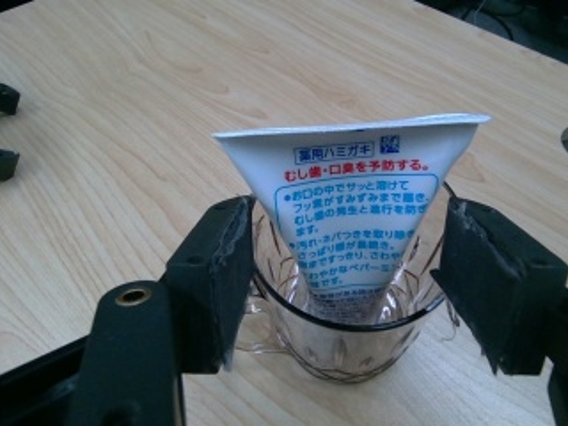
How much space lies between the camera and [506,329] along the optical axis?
2.80 inches

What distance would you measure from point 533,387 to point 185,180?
0.249 metres

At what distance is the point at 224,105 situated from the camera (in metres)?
0.331

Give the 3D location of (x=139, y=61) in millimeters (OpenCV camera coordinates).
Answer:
(-137, -144, 378)

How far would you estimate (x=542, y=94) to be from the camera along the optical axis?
1.007 feet

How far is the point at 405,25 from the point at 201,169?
260 mm

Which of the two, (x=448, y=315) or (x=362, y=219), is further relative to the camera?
(x=448, y=315)

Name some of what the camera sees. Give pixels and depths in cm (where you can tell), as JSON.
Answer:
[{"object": "clear glass cup", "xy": [341, 347]}, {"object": "white toothpaste tube", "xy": [359, 205], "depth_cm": 9.7}]

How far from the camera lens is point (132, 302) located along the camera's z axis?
0.223 ft

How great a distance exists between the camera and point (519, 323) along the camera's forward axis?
2.74 inches

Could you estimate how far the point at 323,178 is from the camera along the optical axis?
94mm

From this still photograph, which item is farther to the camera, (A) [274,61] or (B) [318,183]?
(A) [274,61]

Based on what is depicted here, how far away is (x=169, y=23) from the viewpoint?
0.414 m

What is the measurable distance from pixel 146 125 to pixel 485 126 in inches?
10.73

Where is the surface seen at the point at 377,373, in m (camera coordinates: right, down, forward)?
(0.047, 0.081, 0.191)

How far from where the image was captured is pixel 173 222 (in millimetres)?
265

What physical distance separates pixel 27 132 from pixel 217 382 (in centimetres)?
26.6

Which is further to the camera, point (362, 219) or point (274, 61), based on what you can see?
point (274, 61)
